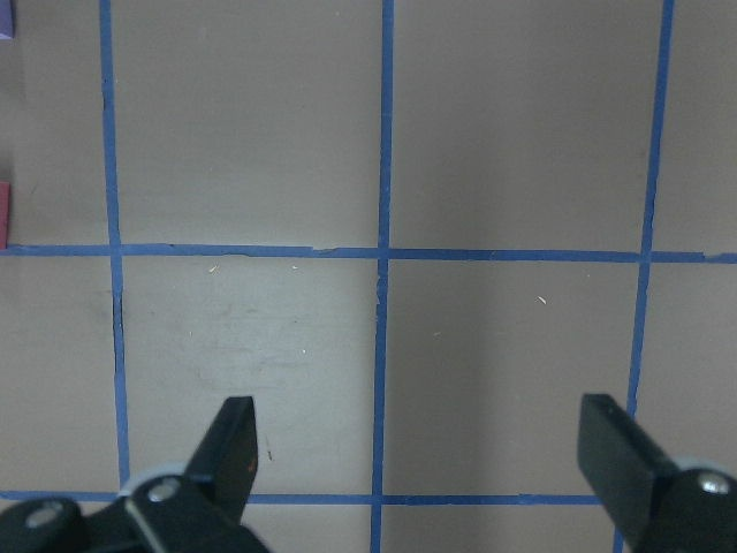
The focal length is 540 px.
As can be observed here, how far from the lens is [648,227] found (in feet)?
1.591

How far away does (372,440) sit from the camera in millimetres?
509

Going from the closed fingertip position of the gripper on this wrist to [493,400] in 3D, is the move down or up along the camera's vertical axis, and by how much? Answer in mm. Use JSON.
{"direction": "down", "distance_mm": 79}

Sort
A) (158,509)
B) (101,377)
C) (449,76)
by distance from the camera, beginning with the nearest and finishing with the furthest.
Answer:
(158,509)
(449,76)
(101,377)

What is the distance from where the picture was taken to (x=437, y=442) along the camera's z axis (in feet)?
1.676

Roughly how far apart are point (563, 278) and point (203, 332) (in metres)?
0.333

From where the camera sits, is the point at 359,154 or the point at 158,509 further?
the point at 359,154

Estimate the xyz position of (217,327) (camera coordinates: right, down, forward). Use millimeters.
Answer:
(-147, 48, 491)

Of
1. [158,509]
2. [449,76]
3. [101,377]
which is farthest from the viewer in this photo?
[101,377]

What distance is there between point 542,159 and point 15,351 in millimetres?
508

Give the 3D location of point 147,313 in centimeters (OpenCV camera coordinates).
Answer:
(-20.9, 3.5, 48.8)

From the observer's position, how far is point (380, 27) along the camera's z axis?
458mm

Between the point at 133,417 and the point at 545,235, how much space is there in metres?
0.416

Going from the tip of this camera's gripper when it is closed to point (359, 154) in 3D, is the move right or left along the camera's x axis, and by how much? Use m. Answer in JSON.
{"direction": "left", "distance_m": 0.027}

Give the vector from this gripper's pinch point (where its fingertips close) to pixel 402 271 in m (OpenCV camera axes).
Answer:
(0.011, -0.042, 0.328)

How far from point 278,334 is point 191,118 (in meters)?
0.205

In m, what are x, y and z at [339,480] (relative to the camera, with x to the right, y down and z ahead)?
(-0.037, 0.197, 0.514)

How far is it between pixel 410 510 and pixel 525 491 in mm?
113

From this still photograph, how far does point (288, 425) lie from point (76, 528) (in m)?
0.426

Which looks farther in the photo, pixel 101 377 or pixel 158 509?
pixel 101 377

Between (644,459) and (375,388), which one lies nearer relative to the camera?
(644,459)

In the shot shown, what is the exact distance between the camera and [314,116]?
46.7 cm

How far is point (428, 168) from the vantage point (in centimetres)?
47.5

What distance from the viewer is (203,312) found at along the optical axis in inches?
19.26

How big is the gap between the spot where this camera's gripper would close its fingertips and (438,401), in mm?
358

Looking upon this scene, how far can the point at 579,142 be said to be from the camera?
474mm

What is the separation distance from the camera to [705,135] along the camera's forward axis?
1.558 ft
